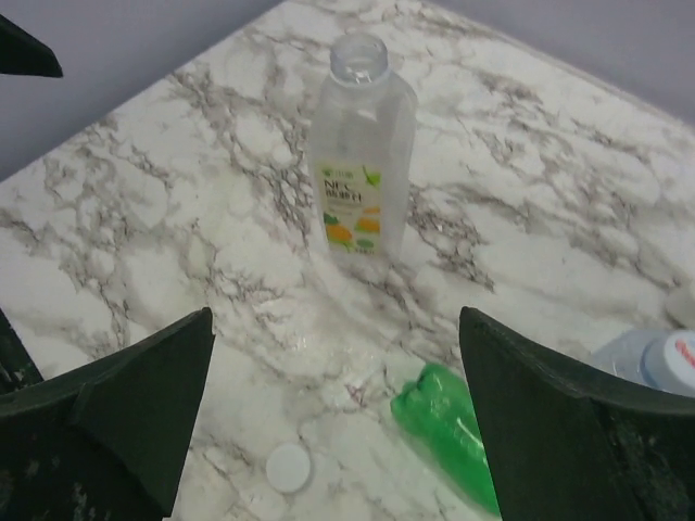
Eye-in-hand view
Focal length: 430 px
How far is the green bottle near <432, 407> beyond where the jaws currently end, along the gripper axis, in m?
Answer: 0.043 meters
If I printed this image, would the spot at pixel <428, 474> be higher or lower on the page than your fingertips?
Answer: lower
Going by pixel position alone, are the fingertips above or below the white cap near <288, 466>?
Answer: above
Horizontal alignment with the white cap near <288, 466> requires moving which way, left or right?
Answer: left
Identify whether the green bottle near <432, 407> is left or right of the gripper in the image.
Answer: right
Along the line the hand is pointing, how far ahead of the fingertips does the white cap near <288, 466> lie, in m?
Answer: 0.021 meters
